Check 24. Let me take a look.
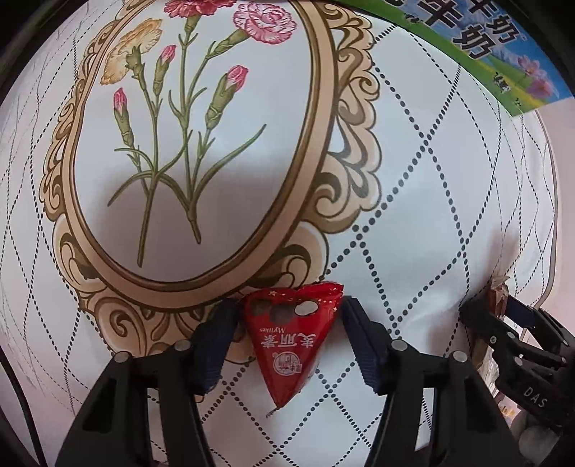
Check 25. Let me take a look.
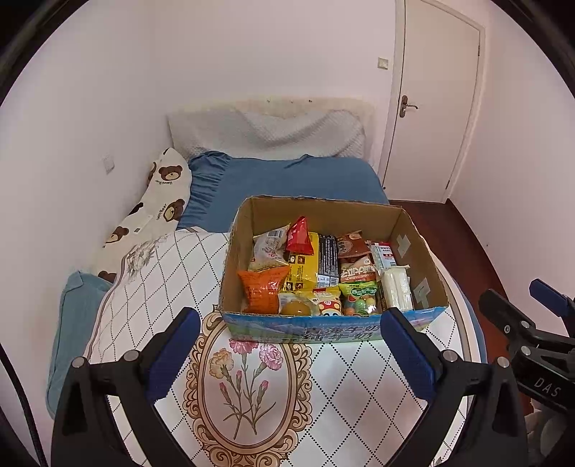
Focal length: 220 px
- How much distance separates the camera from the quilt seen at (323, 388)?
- 27.5 centimeters
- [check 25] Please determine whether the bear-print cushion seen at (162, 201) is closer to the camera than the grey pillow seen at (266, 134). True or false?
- true
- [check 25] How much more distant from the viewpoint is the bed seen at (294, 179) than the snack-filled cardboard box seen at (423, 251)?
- 90.9 centimeters
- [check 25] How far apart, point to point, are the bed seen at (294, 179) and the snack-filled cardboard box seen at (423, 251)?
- 101.3 centimeters
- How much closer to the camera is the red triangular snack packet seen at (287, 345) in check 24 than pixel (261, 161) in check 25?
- 132.1 centimeters
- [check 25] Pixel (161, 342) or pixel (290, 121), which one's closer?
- pixel (161, 342)
